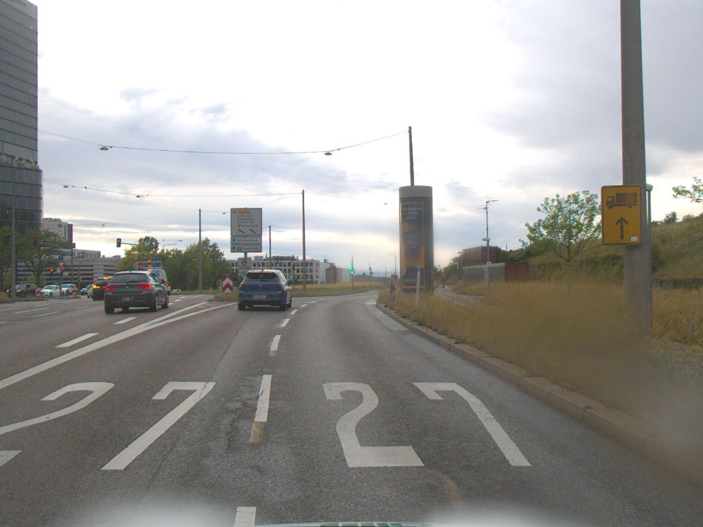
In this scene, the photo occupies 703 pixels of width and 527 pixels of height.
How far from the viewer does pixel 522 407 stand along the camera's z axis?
8038mm

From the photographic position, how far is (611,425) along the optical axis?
22.2ft

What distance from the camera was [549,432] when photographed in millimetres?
6873

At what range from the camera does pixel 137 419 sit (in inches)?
281

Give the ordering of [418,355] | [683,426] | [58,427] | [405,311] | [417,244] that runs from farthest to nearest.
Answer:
[417,244], [405,311], [418,355], [58,427], [683,426]

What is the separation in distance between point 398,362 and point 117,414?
5317 mm

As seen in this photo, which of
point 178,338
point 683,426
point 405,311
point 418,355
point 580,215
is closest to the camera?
point 683,426

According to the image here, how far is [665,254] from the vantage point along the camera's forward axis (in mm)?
53561

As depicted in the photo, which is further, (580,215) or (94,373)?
(580,215)

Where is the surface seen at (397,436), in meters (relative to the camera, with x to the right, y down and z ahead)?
(0.42, 1.52, 6.53)

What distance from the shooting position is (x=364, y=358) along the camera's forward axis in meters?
12.2

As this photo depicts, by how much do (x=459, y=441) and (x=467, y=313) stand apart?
10.2 metres

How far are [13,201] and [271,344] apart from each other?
2469 inches

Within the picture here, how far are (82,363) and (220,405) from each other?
4.38 meters

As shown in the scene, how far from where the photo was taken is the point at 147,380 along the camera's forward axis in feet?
31.5

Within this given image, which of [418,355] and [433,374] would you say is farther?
[418,355]

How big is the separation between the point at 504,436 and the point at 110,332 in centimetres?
1290

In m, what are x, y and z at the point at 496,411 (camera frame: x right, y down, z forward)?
(1.60, 1.56, 7.86)

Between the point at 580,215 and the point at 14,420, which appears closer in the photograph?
the point at 14,420

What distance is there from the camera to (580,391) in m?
8.16

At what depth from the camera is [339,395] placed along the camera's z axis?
28.4 feet

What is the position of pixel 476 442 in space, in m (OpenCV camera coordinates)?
(1.13, 1.54, 6.46)

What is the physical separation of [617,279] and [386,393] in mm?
49927
